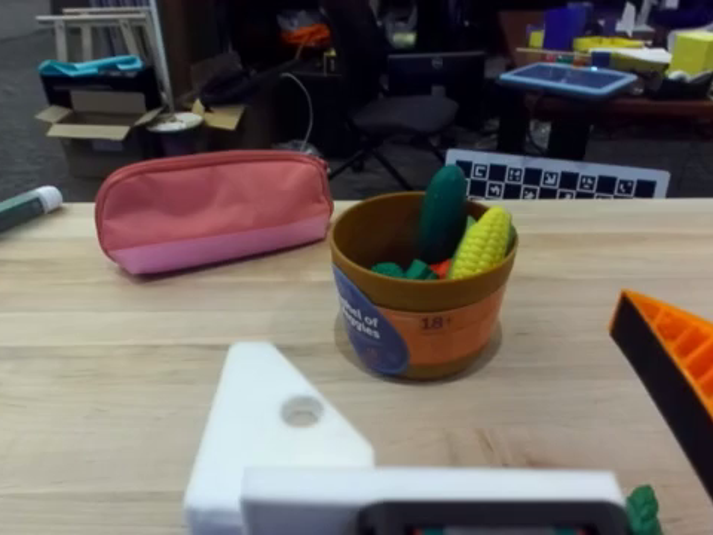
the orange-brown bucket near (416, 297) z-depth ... 355 mm.
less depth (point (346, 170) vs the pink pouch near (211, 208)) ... The pink pouch near (211, 208).
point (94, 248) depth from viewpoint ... 577 mm.
